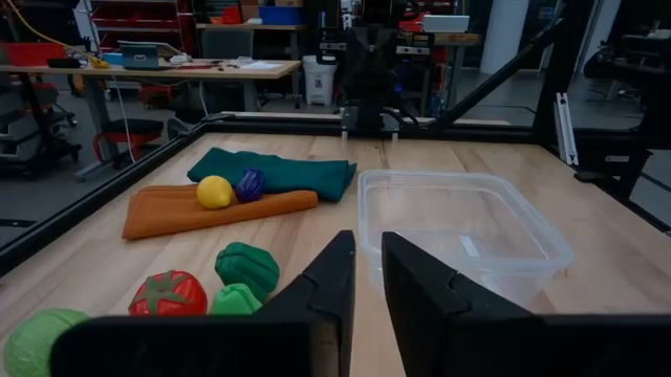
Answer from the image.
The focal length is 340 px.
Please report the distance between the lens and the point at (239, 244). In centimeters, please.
29.9
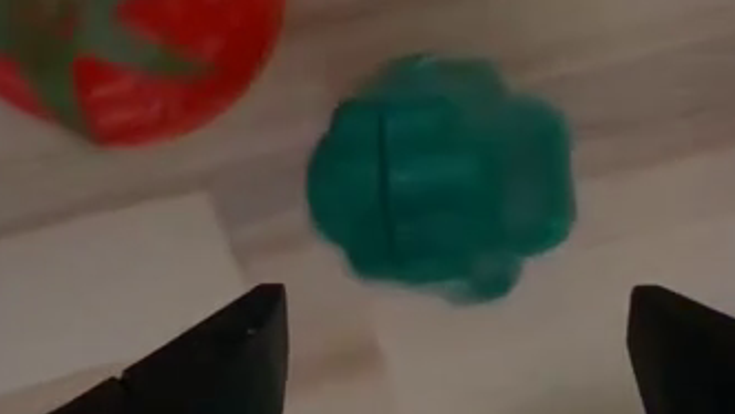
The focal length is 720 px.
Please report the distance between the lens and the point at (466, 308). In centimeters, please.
18.5
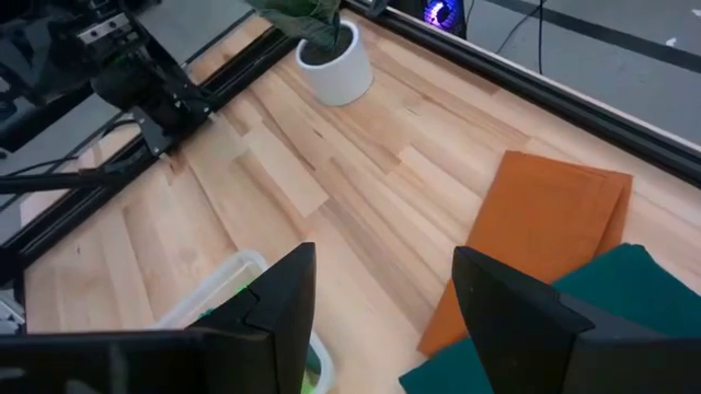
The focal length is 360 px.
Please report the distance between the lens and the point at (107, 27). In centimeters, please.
35.9
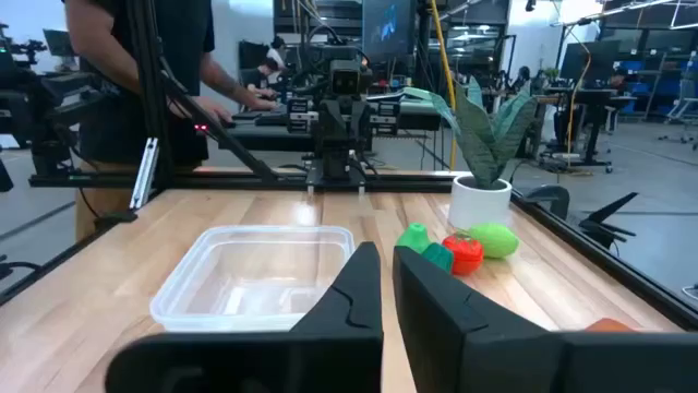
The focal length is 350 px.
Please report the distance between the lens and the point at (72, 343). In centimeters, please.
32.7
